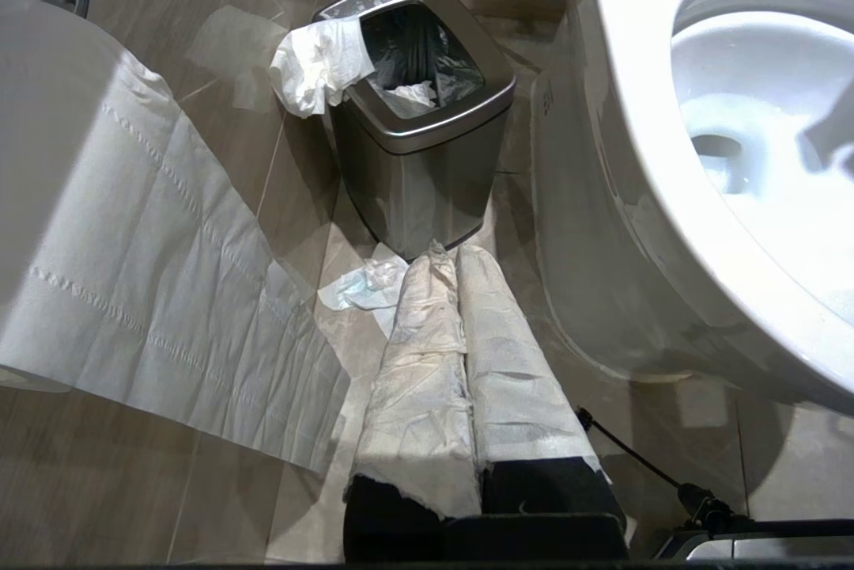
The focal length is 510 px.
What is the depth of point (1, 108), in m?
0.140
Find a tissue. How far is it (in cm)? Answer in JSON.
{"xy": [319, 60], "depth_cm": 57.3}
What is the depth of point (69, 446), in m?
0.291
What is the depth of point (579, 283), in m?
0.686
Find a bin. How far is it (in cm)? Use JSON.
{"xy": [418, 151], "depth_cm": 57.3}
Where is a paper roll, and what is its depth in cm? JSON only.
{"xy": [91, 278], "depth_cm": 15.2}
